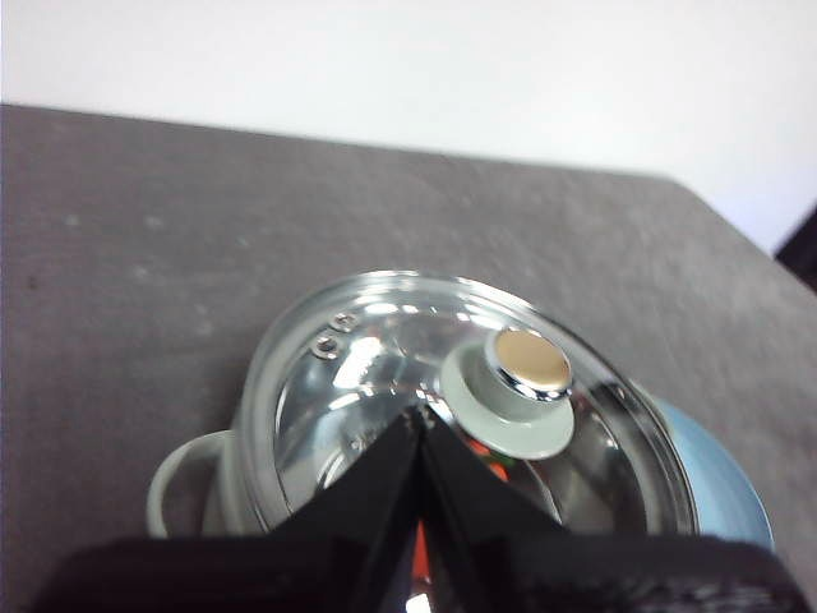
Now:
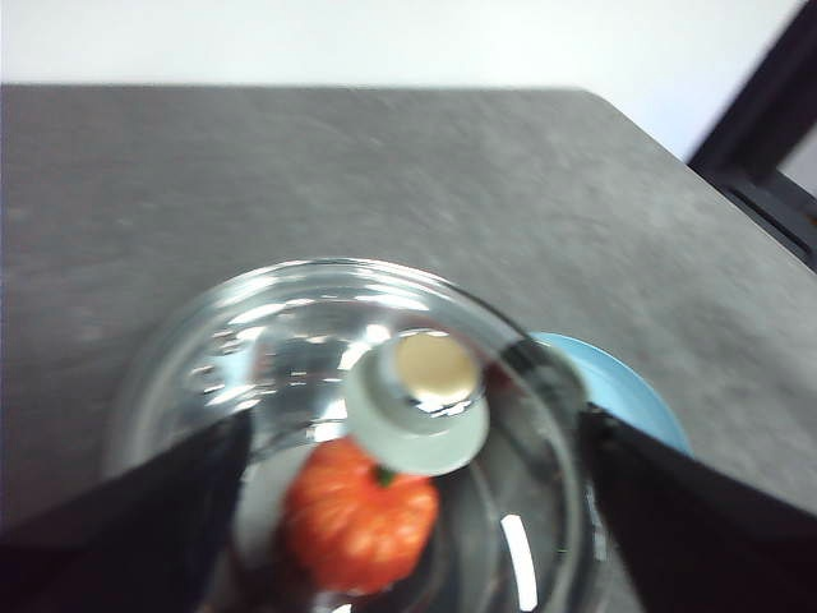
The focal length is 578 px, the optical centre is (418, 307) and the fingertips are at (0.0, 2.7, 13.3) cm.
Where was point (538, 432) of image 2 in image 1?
[617, 465]
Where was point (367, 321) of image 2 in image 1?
[458, 342]
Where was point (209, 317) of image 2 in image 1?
[331, 307]
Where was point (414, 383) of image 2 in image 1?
[513, 369]
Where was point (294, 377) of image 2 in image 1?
[390, 382]
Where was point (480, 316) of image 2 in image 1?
[571, 348]
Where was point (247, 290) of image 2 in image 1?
[364, 288]
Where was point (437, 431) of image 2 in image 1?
[526, 419]
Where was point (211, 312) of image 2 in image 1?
[332, 303]
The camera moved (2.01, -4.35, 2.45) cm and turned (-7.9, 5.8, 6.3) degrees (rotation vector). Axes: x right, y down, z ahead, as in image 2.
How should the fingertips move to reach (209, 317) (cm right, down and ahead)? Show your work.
Match in image 1: (331, 307)
Lens distortion: small
Corrected for the turn = (331, 307) rotated by (7.9, -5.8, -6.3) degrees = (265, 239)
Disparity in y = 239 - 317 = -78 px
Pixels from centre = 239 - 307 = -68 px
Depth = (focal length * move down - pixels from centre * move ahead) / disparity = (578 * (-4.35) - (-68) * 2.45) / (-78) = (-2514.3 - (-166.6)) / (-78) = -2347.7 / (-78) = 30.1 cm
Right of the camera = (x - centre x) * depth / focal length = (209 - 418) * 30.1 / 578 = -10.9 cm
Down from the camera = (y - centre y) * depth / focal length = (317 - 307) * 30.1 / 578 = 0.5 cm
Offset = (right, down, depth) - fingertips = (-10.9, 0.5, 30.1) - (0.0, 2.7, 13.3) = (-10.9, -2.2, 16.8) cm
Is that point where the fingertips would close? no
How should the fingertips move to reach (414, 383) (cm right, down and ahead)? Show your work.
Match in image 1: (513, 369)
Lens distortion: small
Corrected for the turn = (513, 369) rotated by (7.9, -5.8, -6.3) degrees = (455, 281)
Disparity in y = 281 - 383 = -102 px
Pixels from centre = 281 - 307 = -26 px
Depth = (focal length * move down - pixels from centre * move ahead) / disparity = (578 * (-4.35) - (-26) * 2.45) / (-102) = (-2514.3 - (-63.7)) / (-102) = -2450.6 / (-102) = 24.0 cm
Right of the camera = (x - centre x) * depth / focal length = (414 - 418) * 24.0 / 578 = -0.2 cm
Down from the camera = (y - centre y) * depth / focal length = (383 - 307) * 24.0 / 578 = 3.2 cm
Offset = (right, down, depth) - fingertips = (-0.2, 3.2, 24.0) - (0.0, 2.7, 13.3) = (-0.2, 0.5, 10.7) cm
Is that point where the fingertips would close? no
